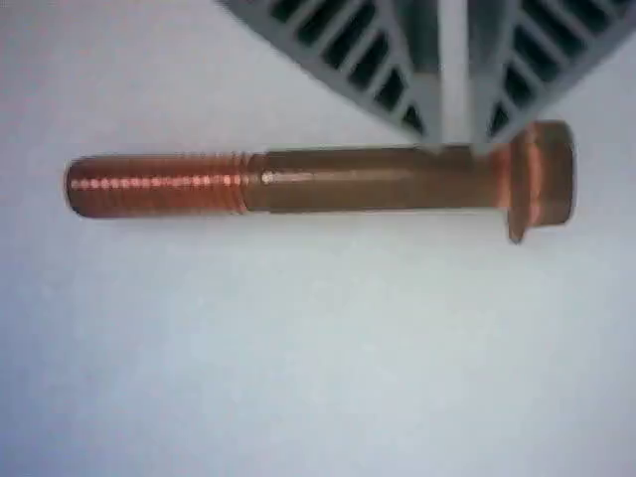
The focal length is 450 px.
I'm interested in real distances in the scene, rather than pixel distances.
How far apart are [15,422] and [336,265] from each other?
5.04 inches

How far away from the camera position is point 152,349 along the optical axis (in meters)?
0.162

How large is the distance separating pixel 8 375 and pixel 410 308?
0.148 m

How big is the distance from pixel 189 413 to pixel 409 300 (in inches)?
3.43

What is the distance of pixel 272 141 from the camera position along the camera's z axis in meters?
0.176

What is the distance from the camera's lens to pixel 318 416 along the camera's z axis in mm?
155

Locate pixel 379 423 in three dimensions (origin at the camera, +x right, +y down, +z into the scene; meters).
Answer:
(0.021, 0.063, 0.154)

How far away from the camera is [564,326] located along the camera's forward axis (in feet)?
0.513

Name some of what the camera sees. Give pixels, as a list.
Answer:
- long copper-coloured flanged bolt [318, 179]

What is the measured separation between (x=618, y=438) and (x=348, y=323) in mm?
97

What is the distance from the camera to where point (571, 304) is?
15.8 centimetres

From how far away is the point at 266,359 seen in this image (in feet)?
0.524

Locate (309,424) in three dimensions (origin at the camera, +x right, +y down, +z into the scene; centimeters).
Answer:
(-0.3, 6.4, 15.5)

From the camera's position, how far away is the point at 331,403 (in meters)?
0.156

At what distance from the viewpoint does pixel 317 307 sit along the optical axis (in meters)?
0.162
